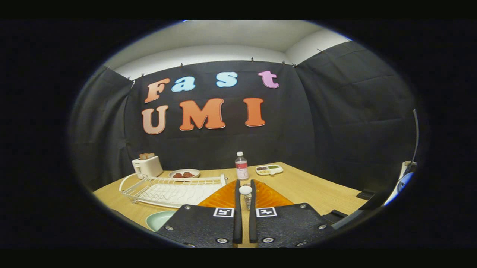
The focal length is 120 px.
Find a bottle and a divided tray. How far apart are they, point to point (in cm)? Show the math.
Bottle: at (241, 166), depth ≈ 59.3 cm
Divided tray: at (269, 169), depth ≈ 67.2 cm
Offset across the image ≈ 16.7 cm
Depth offset = 67.2 − 59.3 = 7.9 cm
Straight-line distance = √(offset across the image² + depth offset²) = √(16.7² + 7.9²) = 18.5 cm
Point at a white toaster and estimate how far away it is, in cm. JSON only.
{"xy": [147, 165], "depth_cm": 56.4}
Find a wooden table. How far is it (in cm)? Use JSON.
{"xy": [316, 186], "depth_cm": 40.0}
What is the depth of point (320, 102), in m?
0.783
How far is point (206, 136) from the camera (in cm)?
82.7
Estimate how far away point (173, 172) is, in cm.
70.4
